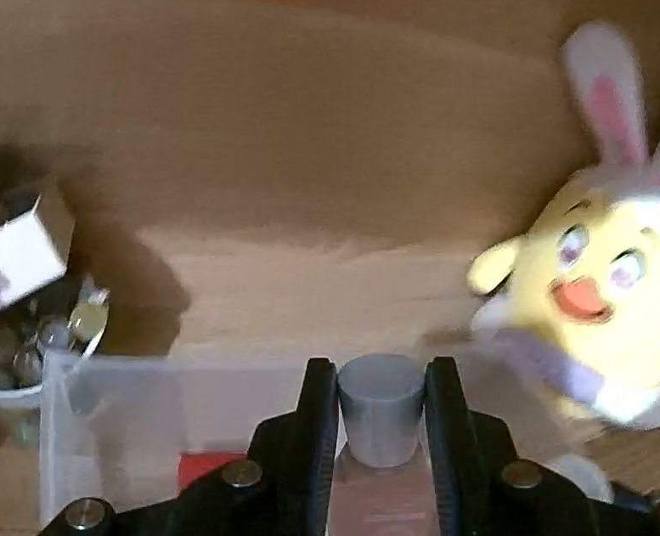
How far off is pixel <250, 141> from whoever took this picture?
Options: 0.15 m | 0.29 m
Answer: 0.29 m
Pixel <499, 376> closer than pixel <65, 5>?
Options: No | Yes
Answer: No
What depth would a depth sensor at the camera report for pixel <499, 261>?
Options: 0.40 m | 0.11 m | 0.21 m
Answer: 0.40 m
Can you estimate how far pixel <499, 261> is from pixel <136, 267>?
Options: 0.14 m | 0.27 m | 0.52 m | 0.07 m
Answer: 0.27 m
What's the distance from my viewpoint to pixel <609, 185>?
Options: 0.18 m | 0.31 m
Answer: 0.31 m
